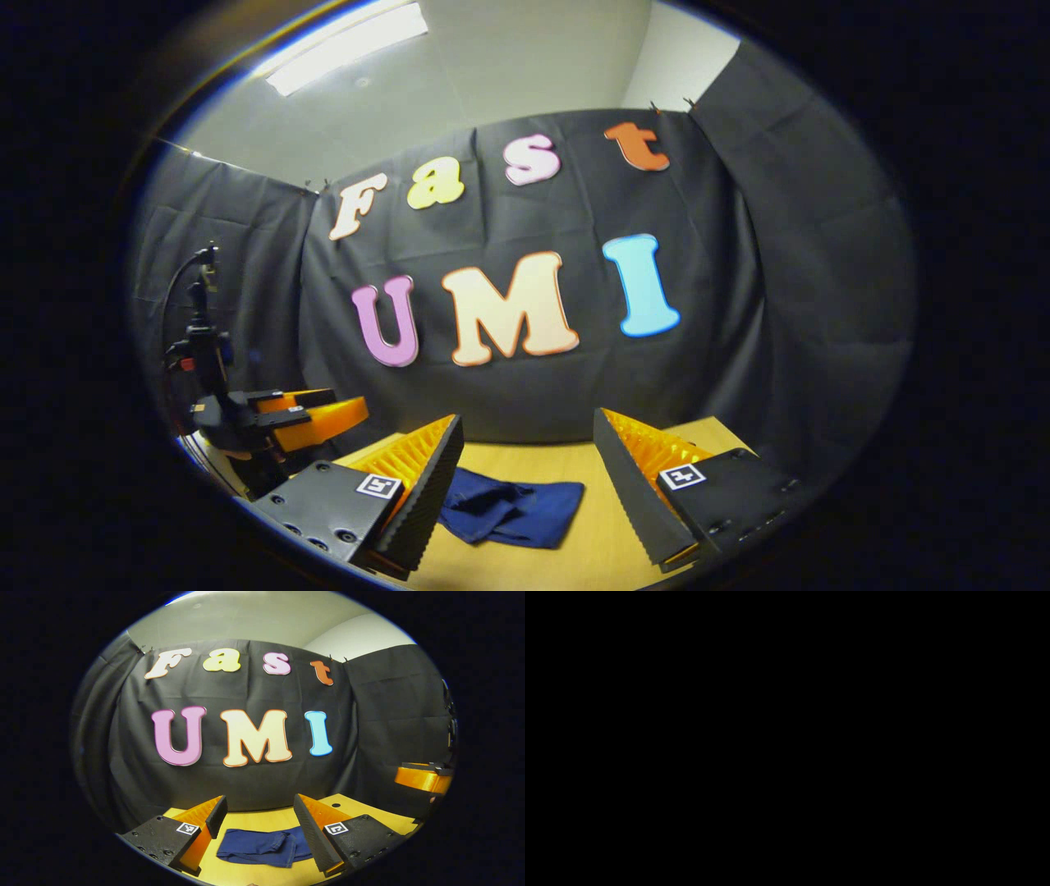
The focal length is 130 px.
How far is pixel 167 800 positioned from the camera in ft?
1.681

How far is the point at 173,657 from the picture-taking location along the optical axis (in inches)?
20.93

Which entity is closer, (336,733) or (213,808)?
(213,808)

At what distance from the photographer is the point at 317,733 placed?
27.21 inches

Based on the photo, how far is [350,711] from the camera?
798 mm

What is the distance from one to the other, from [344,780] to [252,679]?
944mm

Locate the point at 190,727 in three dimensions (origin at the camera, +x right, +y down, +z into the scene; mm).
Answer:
(-328, -69, 529)

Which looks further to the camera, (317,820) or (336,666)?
(336,666)

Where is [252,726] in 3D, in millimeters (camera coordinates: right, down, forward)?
(-51, -79, 604)

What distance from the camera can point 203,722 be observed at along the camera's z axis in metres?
0.553

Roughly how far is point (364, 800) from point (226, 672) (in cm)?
124.0

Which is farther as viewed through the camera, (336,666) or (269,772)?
(336,666)

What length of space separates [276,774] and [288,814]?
26.0 cm

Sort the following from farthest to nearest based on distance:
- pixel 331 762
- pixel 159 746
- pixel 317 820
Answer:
pixel 331 762, pixel 159 746, pixel 317 820

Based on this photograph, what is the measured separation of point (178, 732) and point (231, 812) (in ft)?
1.797

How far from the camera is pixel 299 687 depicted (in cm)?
71.5

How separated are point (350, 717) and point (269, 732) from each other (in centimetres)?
63.9

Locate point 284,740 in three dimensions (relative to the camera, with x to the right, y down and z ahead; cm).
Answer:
(10.7, -0.3, 64.5)

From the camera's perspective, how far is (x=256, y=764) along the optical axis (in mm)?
605

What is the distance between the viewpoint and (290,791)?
0.644m

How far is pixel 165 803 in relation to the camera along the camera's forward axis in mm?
508

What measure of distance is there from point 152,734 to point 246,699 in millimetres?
528

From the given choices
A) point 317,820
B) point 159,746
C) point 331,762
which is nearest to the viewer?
point 317,820
